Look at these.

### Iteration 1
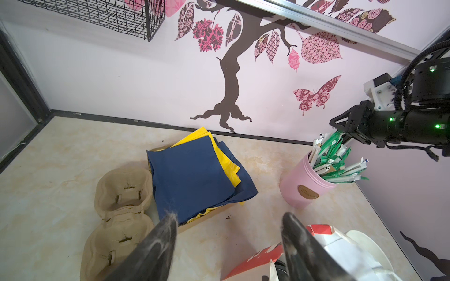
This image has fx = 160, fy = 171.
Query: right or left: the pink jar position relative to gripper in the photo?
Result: right
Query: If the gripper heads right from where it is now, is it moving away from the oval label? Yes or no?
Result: no
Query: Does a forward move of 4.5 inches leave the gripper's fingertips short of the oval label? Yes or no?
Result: yes
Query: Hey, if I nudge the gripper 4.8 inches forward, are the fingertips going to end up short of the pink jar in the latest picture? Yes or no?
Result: yes

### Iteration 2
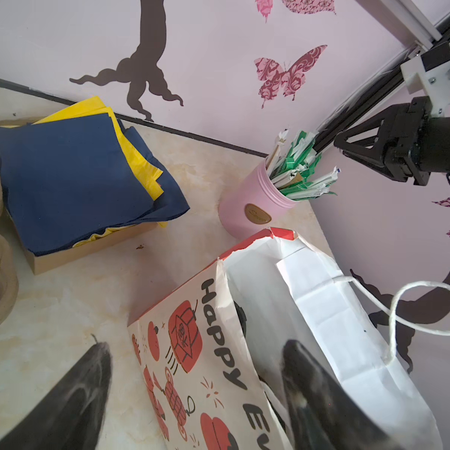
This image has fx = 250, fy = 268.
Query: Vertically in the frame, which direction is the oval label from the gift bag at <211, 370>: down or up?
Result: up
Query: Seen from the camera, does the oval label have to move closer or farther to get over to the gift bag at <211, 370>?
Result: closer
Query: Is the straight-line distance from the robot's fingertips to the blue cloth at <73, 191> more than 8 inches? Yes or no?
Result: yes
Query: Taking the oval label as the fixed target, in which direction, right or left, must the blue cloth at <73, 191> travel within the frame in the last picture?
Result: right
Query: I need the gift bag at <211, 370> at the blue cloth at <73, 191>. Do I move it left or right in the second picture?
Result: left
